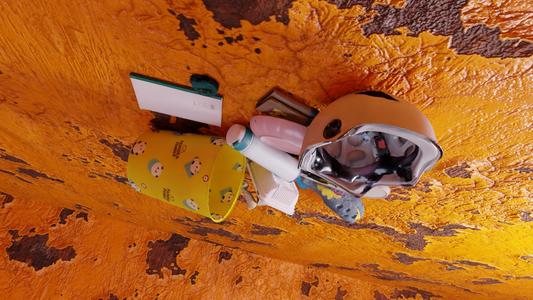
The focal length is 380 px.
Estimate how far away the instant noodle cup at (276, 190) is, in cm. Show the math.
Edge pixels: (247, 166), (298, 192)
Physical size parallel to the image plane: about 16.3 cm
Apparent size = sqrt((298 - 247)^2 + (192 - 166)^2) = 57 px
Distance = focal length * physical size / apparent size = 380 * 16.3 / 57 = 108.7 cm
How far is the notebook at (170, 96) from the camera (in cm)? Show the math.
Edge pixels: (131, 82), (222, 102)
Physical size parallel to the image plane: about 21.9 cm
Apparent size = sqrt((222 - 131)^2 + (102 - 82)^2) = 93 px
Distance = focal length * physical size / apparent size = 380 * 21.9 / 93 = 89.5 cm
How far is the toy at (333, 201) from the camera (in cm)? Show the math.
Edge pixels: (301, 183), (364, 207)
Physical size parallel to the image plane: about 21.5 cm
Apparent size = sqrt((364 - 301)^2 + (207 - 183)^2) = 67 px
Distance = focal length * physical size / apparent size = 380 * 21.5 / 67 = 121.9 cm
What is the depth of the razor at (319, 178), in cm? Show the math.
Edge pixels: (300, 172), (338, 187)
Physical size parallel to the image plane: about 10.7 cm
Apparent size = sqrt((338 - 300)^2 + (187 - 172)^2) = 41 px
Distance = focal length * physical size / apparent size = 380 * 10.7 / 41 = 99.2 cm
